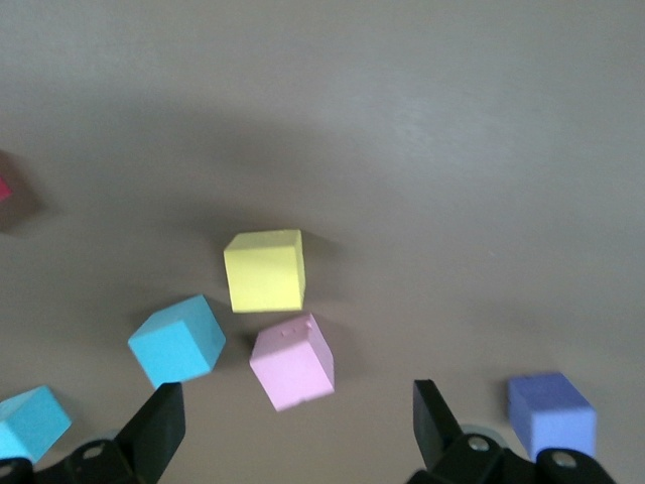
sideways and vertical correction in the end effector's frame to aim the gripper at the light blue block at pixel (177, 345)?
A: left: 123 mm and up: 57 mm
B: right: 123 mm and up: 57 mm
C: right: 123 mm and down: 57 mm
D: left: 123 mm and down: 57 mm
D: left: 123 mm and down: 57 mm
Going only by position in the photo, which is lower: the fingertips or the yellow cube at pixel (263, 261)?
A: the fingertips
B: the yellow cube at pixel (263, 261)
A: the fingertips
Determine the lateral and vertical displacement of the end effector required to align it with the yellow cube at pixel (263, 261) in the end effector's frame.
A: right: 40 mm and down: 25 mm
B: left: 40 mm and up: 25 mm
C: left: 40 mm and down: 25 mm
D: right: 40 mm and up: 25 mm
B: left: 40 mm and up: 25 mm
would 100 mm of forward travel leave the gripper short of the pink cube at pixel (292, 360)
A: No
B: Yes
B: Yes
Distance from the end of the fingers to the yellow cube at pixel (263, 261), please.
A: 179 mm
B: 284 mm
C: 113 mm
A: 179 mm
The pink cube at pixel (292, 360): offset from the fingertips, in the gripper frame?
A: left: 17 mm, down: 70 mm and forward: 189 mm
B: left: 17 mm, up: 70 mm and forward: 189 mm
A: left: 17 mm, down: 70 mm and forward: 189 mm
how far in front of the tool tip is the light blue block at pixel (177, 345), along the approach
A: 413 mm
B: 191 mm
B: 191 mm
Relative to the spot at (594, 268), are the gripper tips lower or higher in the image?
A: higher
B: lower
B: lower
